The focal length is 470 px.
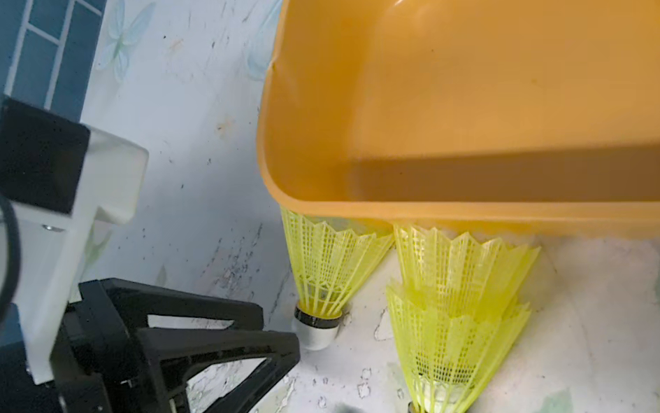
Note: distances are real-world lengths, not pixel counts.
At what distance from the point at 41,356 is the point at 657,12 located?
0.29 metres

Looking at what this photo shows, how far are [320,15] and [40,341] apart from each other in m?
0.21

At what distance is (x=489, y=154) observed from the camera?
0.794 feet

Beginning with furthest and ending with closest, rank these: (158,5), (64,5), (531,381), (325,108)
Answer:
(64,5)
(158,5)
(325,108)
(531,381)

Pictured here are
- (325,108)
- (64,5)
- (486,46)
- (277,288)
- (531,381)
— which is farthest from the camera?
(64,5)

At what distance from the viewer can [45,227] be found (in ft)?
0.61

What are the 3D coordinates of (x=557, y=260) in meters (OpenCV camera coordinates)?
(0.104, 0.023, 0.204)

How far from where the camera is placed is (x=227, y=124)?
1.362ft

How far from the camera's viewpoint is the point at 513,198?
22.6cm

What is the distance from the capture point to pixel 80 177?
187 millimetres

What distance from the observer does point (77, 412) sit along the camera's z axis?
18.7 cm

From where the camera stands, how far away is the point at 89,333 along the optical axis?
205 mm

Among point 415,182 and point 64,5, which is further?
point 64,5

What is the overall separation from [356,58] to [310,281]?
0.14 metres

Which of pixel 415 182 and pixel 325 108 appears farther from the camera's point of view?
pixel 325 108

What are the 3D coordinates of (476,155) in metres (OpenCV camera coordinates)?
(0.078, -0.024, 0.247)

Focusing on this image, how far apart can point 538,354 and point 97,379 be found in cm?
18.6

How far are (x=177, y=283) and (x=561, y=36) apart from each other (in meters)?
0.32

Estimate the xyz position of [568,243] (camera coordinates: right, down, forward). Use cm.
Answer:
(10.8, 1.5, 20.2)

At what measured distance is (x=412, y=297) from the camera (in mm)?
195

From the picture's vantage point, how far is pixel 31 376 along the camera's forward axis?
20.7cm

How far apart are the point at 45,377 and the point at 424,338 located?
0.490ft

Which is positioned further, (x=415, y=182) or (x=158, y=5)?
(x=158, y=5)
